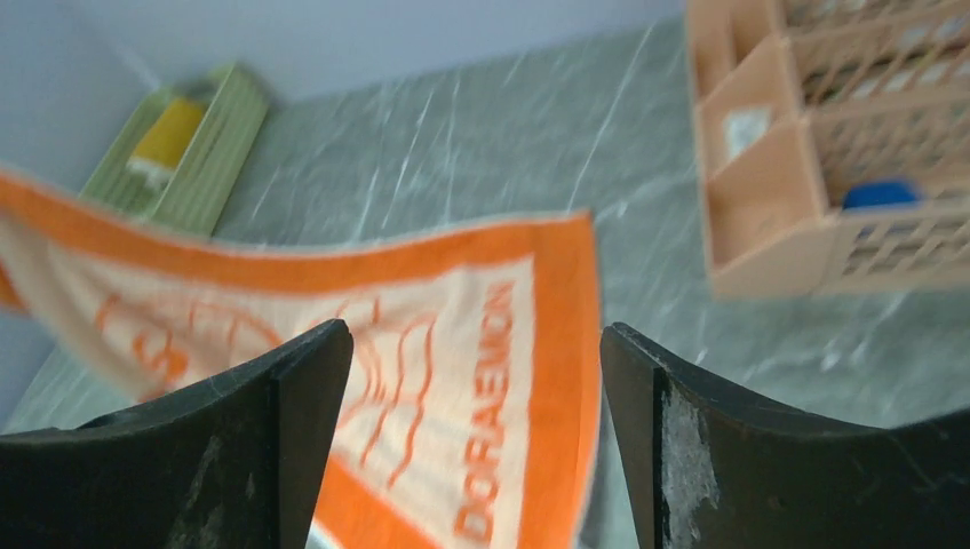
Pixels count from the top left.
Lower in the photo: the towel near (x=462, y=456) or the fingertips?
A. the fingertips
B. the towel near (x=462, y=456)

B. the towel near (x=462, y=456)

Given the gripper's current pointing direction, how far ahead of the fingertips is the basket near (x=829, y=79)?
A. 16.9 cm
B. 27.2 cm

B. 27.2 cm

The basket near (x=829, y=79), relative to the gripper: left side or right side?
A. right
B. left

A. right

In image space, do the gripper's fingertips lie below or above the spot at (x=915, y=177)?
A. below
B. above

A. below

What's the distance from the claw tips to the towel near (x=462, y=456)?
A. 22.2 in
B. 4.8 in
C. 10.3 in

C. 10.3 in

